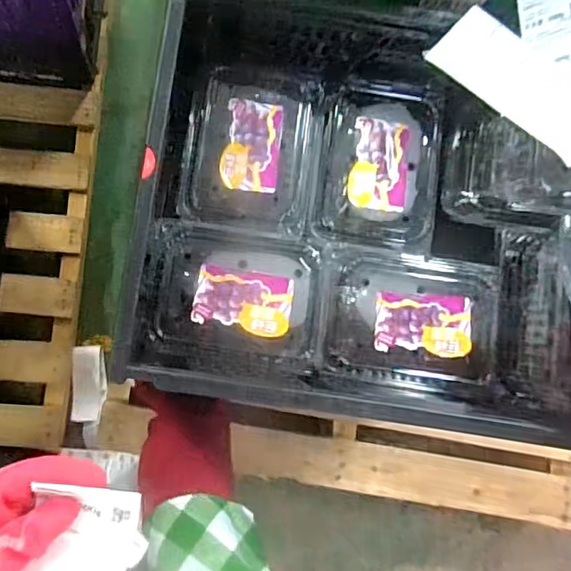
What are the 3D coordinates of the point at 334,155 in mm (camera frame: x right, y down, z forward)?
(52, -161, 645)

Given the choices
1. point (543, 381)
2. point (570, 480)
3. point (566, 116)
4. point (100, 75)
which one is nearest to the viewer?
point (566, 116)

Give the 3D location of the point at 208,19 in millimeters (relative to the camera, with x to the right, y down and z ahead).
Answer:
(-92, -311, 573)

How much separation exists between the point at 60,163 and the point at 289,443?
77.7 cm

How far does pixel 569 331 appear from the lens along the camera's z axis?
600 mm

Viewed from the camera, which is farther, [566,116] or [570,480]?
[570,480]

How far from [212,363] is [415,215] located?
0.291m

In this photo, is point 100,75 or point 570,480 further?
point 570,480

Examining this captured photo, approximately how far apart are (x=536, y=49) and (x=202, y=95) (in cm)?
34.2

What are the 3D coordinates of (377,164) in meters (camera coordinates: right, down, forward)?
(0.098, -0.145, 0.631)

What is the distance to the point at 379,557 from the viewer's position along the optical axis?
132.7cm

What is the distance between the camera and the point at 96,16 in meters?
1.018

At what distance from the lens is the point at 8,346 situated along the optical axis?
1.028 metres

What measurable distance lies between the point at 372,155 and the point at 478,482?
856mm

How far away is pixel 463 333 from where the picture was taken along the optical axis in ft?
2.121

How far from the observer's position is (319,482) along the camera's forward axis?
1.171 meters

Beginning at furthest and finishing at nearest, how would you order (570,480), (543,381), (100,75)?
(570,480) → (100,75) → (543,381)

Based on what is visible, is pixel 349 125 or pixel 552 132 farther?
pixel 349 125

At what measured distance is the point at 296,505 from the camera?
130.2 cm

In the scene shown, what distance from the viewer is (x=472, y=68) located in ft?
1.793

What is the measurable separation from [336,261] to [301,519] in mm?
878

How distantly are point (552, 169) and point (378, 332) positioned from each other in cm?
23.7

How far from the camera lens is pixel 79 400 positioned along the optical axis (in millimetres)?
1158
